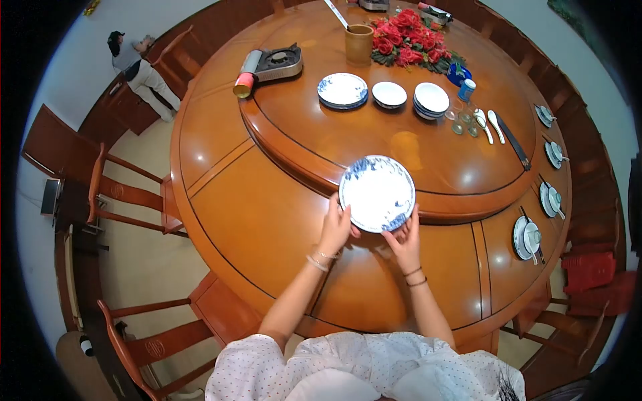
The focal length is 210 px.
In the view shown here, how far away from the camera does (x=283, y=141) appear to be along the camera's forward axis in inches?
23.38

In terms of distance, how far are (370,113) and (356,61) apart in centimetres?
27.5

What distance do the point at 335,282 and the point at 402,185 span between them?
1.001ft

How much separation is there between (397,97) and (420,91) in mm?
77

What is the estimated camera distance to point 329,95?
23.12 inches

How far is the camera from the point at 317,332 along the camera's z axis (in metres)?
0.488

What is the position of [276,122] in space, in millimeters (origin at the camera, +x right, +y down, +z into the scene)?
(-184, -274, 624)

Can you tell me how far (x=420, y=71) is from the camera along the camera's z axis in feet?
2.153

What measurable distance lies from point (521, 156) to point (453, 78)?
41.3cm

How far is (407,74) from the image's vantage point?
2.152ft

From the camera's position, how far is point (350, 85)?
59.4 centimetres

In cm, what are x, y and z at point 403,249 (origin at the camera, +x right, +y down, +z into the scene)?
(14.2, 8.9, 38.6)

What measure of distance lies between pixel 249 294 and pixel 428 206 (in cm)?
57.2

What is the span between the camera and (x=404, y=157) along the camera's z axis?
1.762 ft

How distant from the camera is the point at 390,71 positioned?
26.33 inches

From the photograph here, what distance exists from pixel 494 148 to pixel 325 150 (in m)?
0.590

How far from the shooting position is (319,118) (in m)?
0.603

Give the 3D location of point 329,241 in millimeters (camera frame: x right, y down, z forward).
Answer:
(-5, 68, 379)
